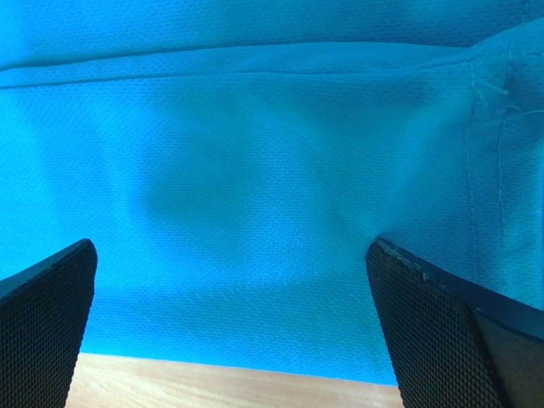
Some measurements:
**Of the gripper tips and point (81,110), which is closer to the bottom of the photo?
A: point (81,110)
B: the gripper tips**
B

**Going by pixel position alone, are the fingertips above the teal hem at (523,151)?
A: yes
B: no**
B

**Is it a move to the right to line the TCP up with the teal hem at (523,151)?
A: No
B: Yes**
B

